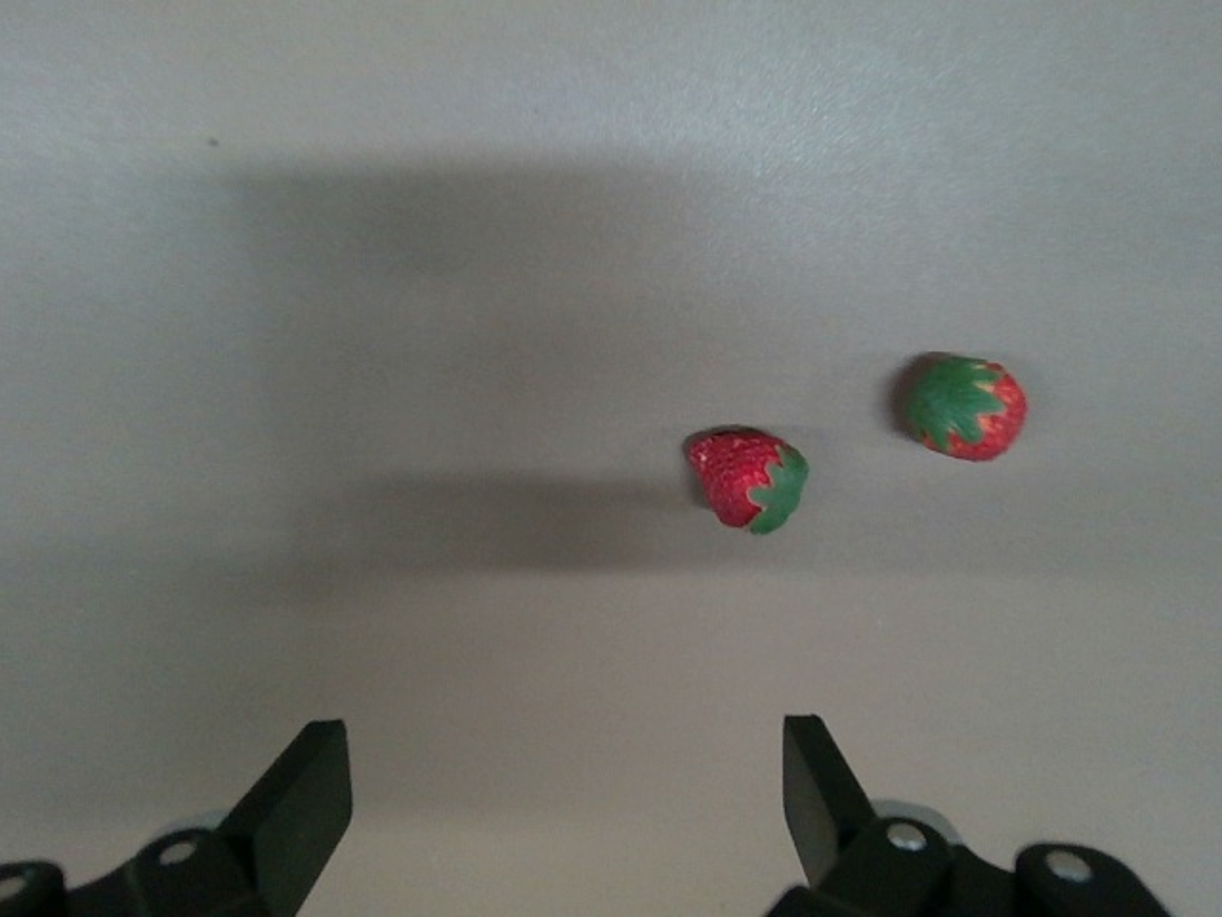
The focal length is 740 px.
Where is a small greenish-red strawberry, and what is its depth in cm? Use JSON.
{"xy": [753, 476], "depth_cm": 21.5}
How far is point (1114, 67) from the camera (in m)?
0.197
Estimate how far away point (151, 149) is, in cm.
21.1
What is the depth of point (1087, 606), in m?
0.253
